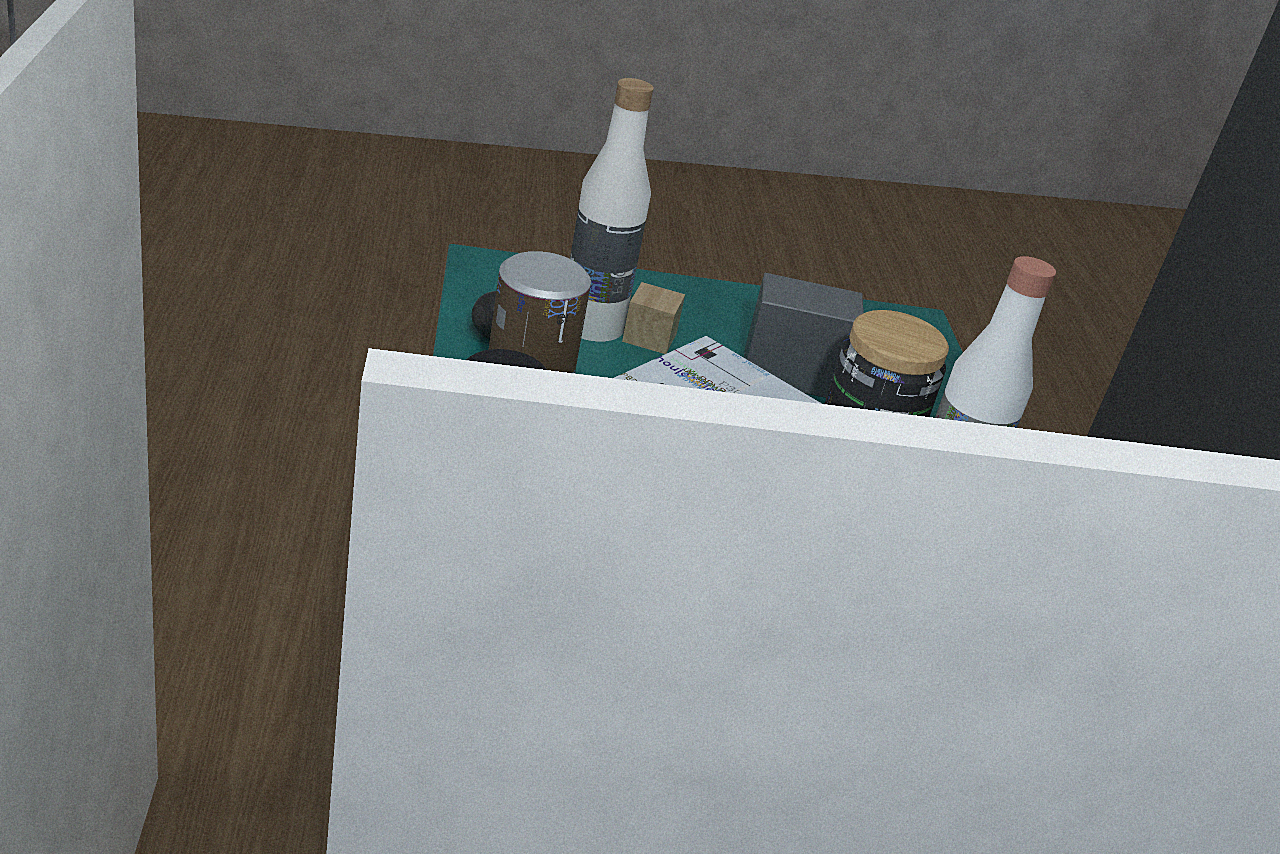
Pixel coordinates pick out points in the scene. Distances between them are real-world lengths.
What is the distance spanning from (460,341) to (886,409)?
377mm

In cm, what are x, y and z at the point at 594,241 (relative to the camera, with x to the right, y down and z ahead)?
(-3.9, -16.0, 117.4)

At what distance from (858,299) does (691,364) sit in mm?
199

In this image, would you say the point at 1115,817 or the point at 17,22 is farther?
the point at 17,22

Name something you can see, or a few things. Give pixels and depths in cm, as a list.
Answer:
- bottle [614,213]: 115.6 cm
- block [801,331]: 118.2 cm

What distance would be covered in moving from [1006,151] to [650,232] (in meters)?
1.210

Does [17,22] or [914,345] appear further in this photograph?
[17,22]

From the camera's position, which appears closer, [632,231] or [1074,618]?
[1074,618]

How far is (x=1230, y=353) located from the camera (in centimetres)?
125.7

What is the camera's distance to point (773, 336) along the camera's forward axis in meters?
1.188

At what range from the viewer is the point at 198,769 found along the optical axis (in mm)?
1781

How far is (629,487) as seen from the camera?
46.2cm

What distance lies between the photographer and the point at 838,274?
3.332 meters

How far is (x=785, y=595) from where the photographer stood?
0.494 meters

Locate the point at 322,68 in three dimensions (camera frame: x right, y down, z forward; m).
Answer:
(-0.797, -0.900, 3.409)

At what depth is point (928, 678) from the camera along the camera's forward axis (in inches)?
20.53

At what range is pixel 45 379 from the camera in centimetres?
106.8

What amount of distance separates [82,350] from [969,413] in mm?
741
